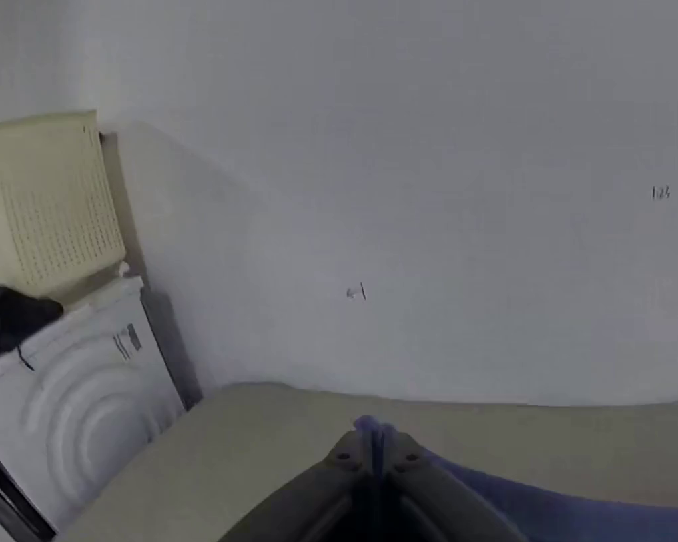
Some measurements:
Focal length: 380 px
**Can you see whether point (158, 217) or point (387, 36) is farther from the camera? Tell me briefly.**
I think point (158, 217).

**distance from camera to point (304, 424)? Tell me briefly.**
Roughly 82.4 centimeters.

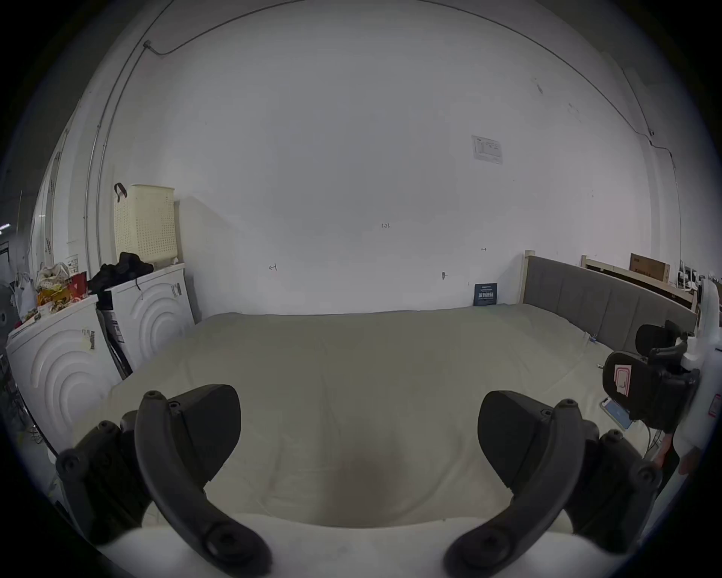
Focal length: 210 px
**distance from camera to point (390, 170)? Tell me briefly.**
Roughly 102.3 centimeters.

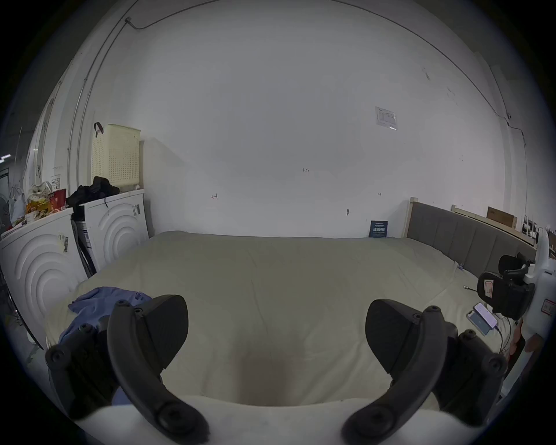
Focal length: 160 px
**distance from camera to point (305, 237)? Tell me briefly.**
Roughly 114.4 centimeters.

